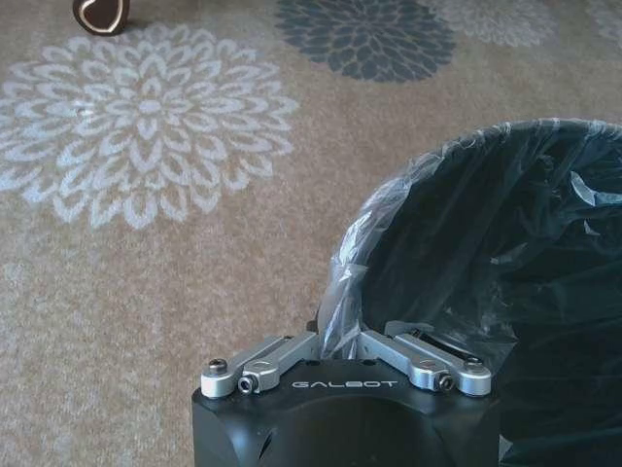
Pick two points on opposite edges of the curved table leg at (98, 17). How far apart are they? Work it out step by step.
Physical span ≈ 8.0 cm
Edges: (75, 17), (126, 17)
Apparent span = 126 - 75 = 51 px
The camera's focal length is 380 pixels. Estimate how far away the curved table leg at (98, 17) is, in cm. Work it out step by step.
Distance = focal length * physical span / apparent span = 380 * 8.0 / 51 = 59.6 cm
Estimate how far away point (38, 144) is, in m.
0.516
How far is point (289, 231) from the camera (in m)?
0.496
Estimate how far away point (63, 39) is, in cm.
63.6
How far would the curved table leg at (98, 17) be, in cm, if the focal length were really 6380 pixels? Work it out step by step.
Distance = focal length * physical span / apparent span = 6380 * 8.0 / 51 = 1000.8 cm
